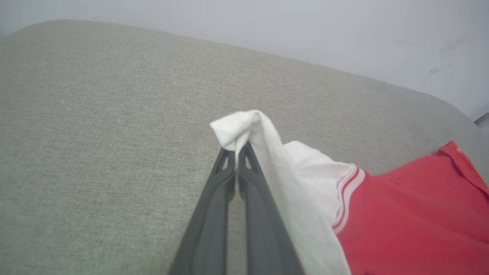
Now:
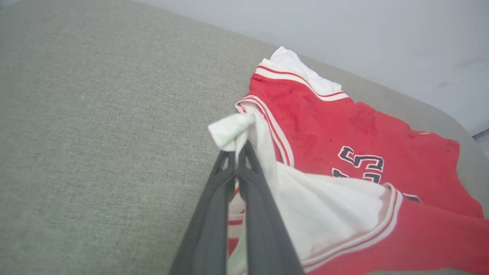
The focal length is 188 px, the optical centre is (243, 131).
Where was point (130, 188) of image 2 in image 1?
[101, 175]
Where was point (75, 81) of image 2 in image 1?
[56, 89]
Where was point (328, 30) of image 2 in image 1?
[306, 32]
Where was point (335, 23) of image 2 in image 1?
[311, 24]
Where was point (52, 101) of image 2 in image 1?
[35, 107]
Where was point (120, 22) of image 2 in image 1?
[103, 40]
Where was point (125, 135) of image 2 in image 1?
[100, 130]
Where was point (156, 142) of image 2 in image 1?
[129, 134]
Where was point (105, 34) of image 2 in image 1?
[88, 50]
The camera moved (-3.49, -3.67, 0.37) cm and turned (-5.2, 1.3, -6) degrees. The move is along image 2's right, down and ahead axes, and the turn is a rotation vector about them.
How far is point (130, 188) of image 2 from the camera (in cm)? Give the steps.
Same point in image 1: (101, 175)
Lens distortion: small
Corrected for the turn = (101, 175) rotated by (5.2, -1.3, 6) degrees = (93, 143)
Disparity in y = 143 − 188 = -45 px
Pixels from centre = 143 − 131 = 12 px
Depth = (focal length × move down − pixels from centre × move ahead) ÷ disparity = (188 × (-3.67) − 12 × 0.37) ÷ (-45) = (-689.96 − 4.44) ÷ (-45) = -694.4 ÷ (-45) = 15.4 cm
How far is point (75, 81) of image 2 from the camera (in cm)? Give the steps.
Same point in image 1: (56, 89)
Lens distortion: too large to triangulate
Depth ≈ 19.4 cm
